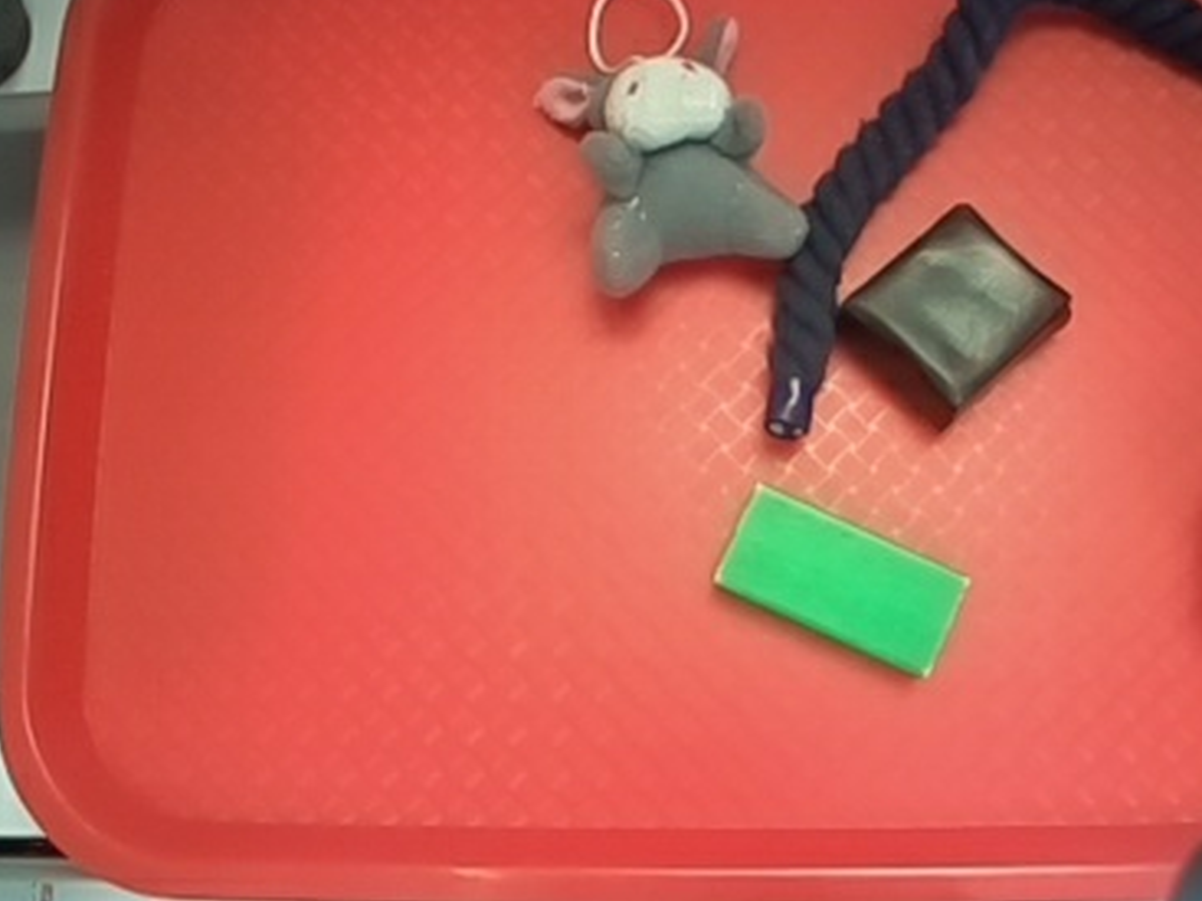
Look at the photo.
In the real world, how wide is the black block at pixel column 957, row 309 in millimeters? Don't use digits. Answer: forty-one millimetres
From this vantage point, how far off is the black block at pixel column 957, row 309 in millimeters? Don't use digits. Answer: two hundred eighty-six millimetres
